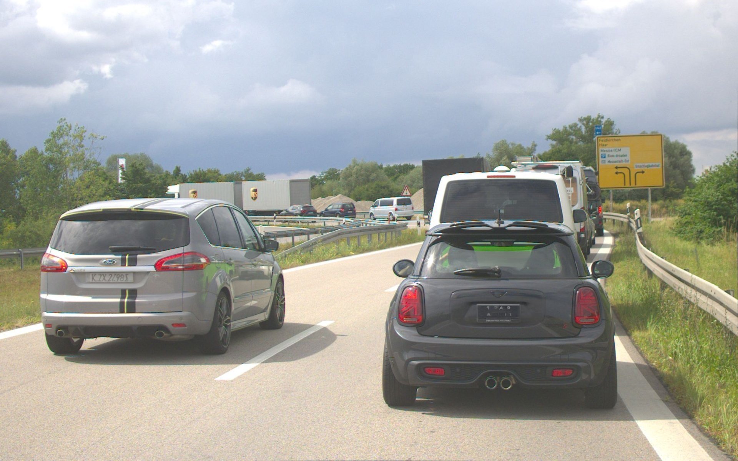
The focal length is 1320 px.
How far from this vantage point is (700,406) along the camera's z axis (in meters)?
9.76

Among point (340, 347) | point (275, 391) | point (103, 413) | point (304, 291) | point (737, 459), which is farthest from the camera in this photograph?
point (304, 291)

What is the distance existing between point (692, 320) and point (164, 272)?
213 inches

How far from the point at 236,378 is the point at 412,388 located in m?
2.80

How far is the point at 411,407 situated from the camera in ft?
31.9

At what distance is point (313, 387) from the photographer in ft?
36.5

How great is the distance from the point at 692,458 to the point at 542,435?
3.84 feet

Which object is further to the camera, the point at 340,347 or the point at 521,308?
the point at 340,347

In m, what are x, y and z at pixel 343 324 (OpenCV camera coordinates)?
(-0.30, 1.28, 17.31)

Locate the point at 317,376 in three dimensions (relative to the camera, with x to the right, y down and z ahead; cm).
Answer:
(-44, 135, 1184)

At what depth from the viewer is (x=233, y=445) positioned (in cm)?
847

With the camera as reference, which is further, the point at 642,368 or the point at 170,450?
the point at 642,368

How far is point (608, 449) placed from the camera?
328 inches

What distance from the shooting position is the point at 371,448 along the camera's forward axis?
8411mm

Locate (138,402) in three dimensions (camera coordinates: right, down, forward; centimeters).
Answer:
(-179, 137, 1034)

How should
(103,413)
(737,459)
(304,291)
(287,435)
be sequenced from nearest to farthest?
(737,459) → (287,435) → (103,413) → (304,291)

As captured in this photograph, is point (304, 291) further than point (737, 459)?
Yes

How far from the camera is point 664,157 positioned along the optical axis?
79869 millimetres

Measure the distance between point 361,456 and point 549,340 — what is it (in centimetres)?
189

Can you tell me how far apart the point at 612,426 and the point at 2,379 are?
223 inches

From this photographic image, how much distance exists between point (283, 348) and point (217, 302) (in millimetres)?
1442

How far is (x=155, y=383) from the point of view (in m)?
11.6

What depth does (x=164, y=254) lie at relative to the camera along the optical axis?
487 inches
